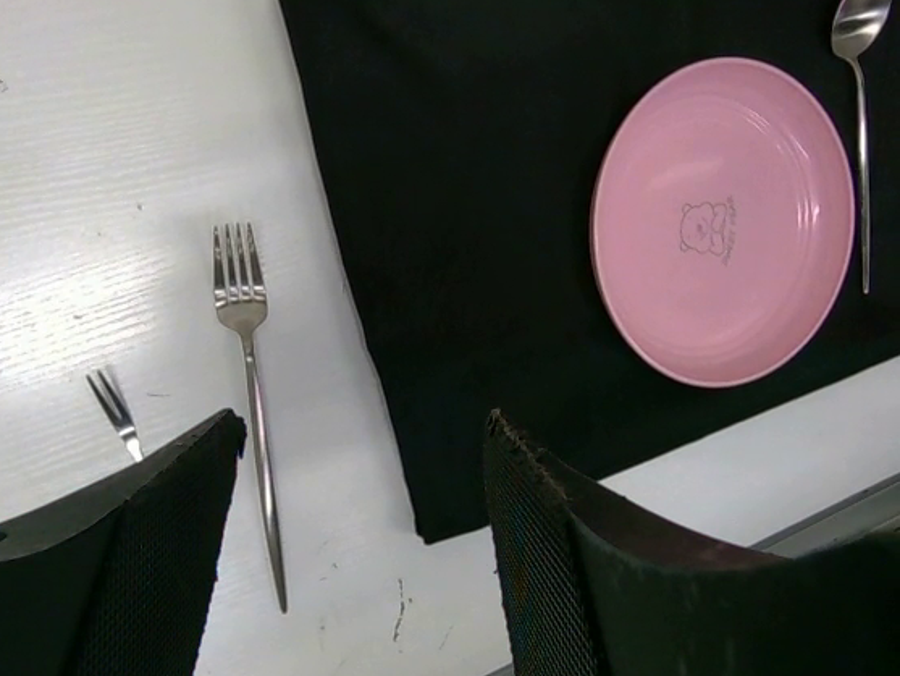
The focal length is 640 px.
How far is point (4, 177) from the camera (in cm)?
30.4
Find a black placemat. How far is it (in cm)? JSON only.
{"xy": [471, 84], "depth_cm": 35.5}
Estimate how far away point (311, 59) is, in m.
0.33
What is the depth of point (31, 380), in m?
0.32
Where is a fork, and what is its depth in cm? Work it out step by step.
Pixel: (241, 296)
Edge pixels: (230, 225), (285, 612)
Span in pixels = √((285 - 230)² + (612 - 225)²) = 391 px
True span ≈ 22.3 cm
Distance = focal length × true span / span in pixels = 640 × 22.3 / 391 = 36.5 cm
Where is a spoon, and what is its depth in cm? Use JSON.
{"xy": [862, 13], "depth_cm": 41.4}
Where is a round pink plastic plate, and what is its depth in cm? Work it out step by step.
Pixel: (723, 215)
Edge pixels: (723, 59), (723, 385)
Span in pixels = 385 - 59 = 326 px
True span ≈ 20.1 cm
Distance = focal length × true span / span in pixels = 640 × 20.1 / 326 = 39.5 cm
